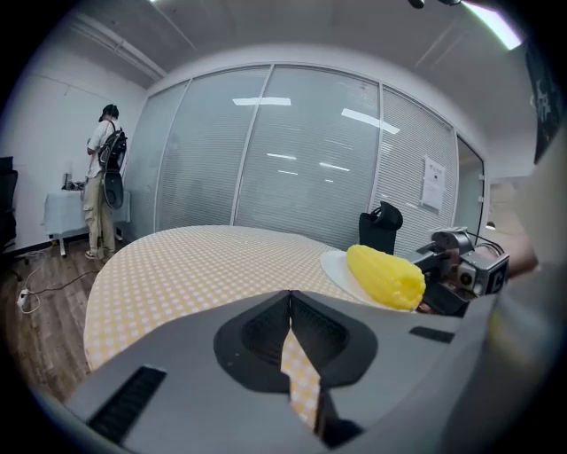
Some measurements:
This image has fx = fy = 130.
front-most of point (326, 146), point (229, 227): point (229, 227)
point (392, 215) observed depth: 30.0 inches
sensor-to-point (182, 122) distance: 40.3 inches
